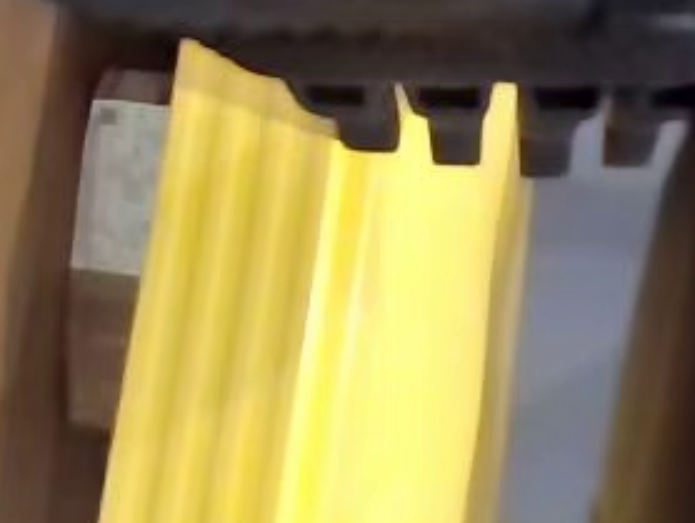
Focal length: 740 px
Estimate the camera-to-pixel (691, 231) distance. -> 6.0 cm
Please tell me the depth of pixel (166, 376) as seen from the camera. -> 20.5 cm
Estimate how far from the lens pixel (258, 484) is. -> 19.5 cm
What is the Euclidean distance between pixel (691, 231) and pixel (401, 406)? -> 21.4 cm
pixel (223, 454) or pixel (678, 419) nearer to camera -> pixel (678, 419)
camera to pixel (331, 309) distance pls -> 19.5 cm
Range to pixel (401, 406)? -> 26.7 cm
